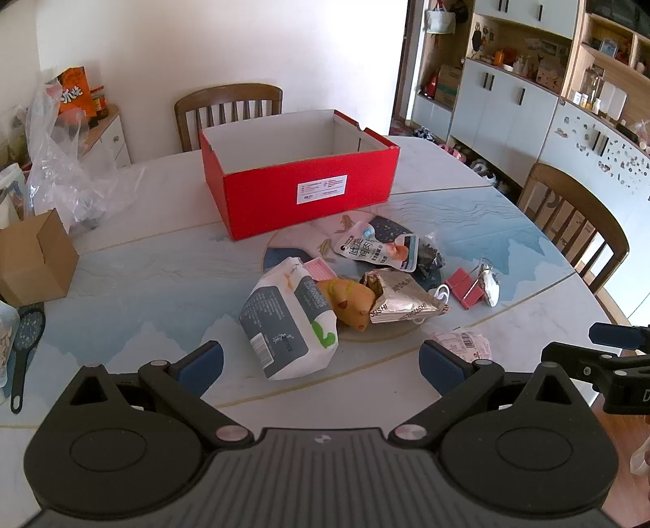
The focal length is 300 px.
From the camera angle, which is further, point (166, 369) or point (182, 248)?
point (182, 248)

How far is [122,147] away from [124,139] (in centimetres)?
5.9

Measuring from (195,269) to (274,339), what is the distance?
0.183 m

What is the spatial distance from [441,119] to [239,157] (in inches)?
106.12

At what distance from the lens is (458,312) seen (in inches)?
14.21

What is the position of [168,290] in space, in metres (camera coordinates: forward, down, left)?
(0.357, 0.025, 0.197)

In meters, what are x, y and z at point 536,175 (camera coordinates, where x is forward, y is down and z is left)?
(0.800, -0.321, -0.720)

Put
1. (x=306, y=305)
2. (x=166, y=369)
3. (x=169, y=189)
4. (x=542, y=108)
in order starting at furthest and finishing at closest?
(x=542, y=108), (x=169, y=189), (x=306, y=305), (x=166, y=369)

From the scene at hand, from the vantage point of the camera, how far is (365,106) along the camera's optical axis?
1333 mm

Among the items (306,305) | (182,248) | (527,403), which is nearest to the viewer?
(527,403)

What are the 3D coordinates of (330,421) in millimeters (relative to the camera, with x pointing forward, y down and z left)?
(262, 141, -8)

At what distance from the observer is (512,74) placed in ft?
5.288

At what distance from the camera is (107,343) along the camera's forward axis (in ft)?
0.960

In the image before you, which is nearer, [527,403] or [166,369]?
[527,403]

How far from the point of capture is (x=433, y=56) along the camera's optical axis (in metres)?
2.393

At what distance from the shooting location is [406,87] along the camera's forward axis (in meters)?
2.782

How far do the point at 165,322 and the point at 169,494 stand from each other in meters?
0.328

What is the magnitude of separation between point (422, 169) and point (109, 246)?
64.4 centimetres

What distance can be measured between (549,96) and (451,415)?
93.53 inches

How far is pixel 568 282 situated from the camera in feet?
1.361

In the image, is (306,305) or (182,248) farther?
(182,248)

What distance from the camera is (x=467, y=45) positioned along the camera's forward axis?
73.79 inches

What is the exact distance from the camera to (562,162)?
4.866 ft
